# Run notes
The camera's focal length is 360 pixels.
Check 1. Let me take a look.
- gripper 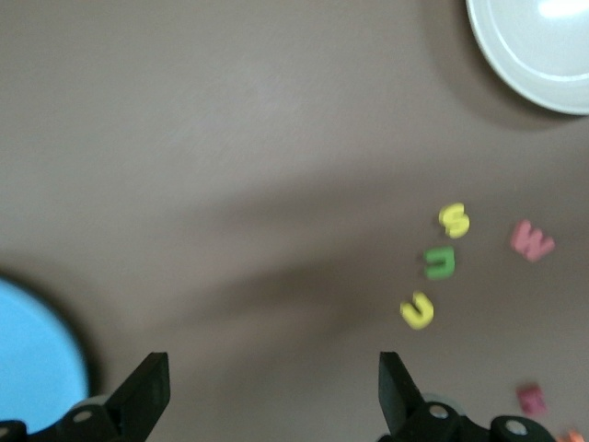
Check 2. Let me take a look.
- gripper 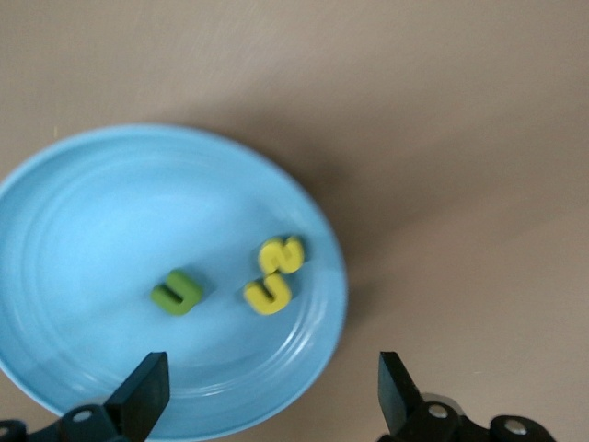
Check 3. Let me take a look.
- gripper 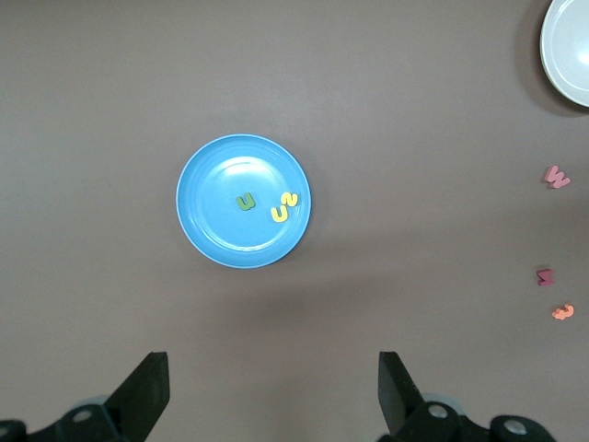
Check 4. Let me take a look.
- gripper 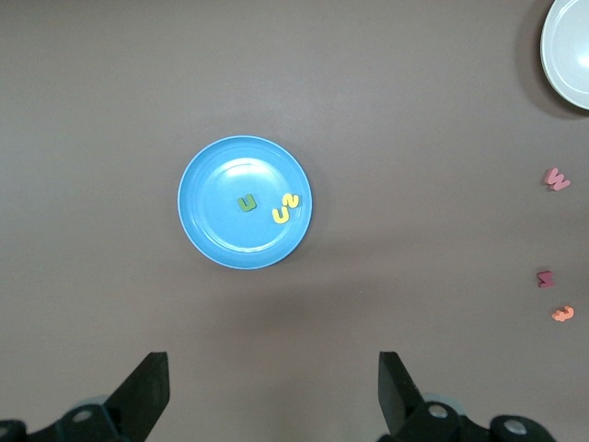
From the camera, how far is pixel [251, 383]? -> about 23.4 inches
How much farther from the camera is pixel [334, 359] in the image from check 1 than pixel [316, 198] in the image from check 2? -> 4.2 inches
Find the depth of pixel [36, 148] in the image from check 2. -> about 7.3 inches
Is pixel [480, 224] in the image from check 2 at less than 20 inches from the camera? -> yes
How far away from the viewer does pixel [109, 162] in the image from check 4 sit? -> about 21.2 inches
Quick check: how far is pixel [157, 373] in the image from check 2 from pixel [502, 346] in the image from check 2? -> about 9.5 inches
